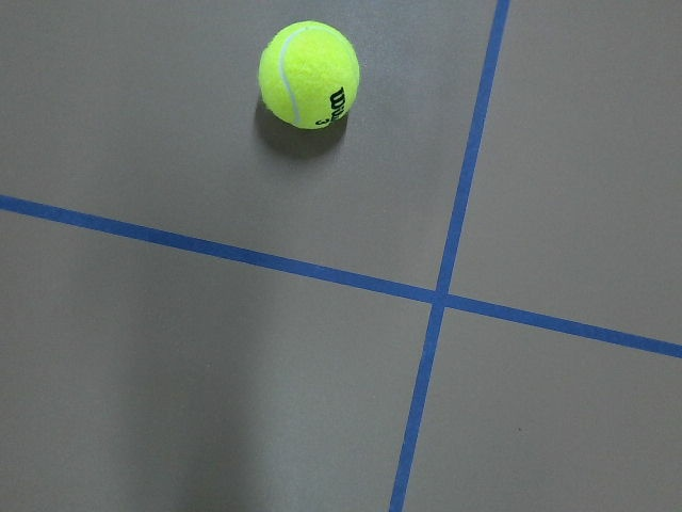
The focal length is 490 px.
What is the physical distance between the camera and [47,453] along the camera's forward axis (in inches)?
13.54

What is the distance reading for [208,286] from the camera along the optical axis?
358mm

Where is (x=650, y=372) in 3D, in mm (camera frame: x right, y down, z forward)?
(244, 94, 387)

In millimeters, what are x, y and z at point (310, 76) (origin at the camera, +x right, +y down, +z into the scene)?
(-19, -112, 310)

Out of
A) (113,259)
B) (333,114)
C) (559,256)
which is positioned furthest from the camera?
(559,256)

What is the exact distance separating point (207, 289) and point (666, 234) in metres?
0.362

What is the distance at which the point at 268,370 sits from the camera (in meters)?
0.360

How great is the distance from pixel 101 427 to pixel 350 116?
0.946 ft

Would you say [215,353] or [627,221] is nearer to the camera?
[215,353]

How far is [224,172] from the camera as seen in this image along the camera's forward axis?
14.27 inches

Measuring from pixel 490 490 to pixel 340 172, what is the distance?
0.873 ft

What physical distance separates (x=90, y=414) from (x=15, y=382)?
0.184 ft

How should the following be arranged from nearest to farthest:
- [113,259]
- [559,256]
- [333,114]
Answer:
1. [333,114]
2. [113,259]
3. [559,256]

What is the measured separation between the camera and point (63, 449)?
345 mm

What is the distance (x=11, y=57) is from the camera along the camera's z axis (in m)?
0.351

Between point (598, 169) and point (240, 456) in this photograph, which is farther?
point (598, 169)

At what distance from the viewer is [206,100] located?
36.3 centimetres

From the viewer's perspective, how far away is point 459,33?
1.254 ft

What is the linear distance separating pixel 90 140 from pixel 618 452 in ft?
1.521

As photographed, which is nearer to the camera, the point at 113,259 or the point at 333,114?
the point at 333,114

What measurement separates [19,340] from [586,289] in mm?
421

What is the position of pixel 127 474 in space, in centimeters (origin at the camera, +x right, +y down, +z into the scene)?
(-15.2, 15.6, 34.9)

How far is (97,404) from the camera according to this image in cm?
34.8
